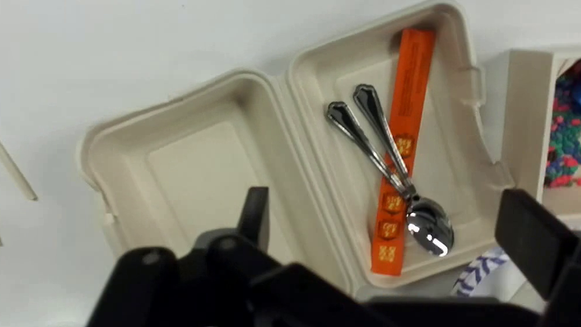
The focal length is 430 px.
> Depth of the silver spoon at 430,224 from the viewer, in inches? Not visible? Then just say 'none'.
Approx. 15.1 in.
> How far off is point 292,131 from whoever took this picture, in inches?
Approx. 13.8 in.
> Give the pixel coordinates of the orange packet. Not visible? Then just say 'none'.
414,73
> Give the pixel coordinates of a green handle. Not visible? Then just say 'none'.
none
